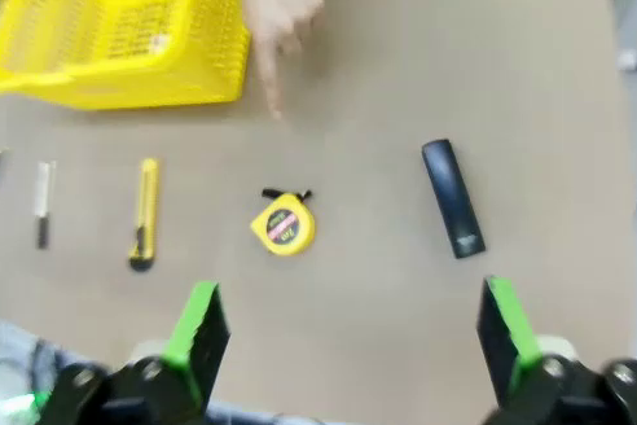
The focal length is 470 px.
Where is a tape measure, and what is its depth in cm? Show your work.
Pixel: (284, 228)
Endpoints: (268, 207), (306, 248)
Span in the image = √((306 - 268)² + (248 - 207)²) = 56 px
Real span ≈ 6.1 cm
Depth = focal length · real span / span in the image = 470 · 6.1 / 56 = 51.2 cm
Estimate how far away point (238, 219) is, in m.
0.532
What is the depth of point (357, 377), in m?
0.449
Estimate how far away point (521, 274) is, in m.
0.436
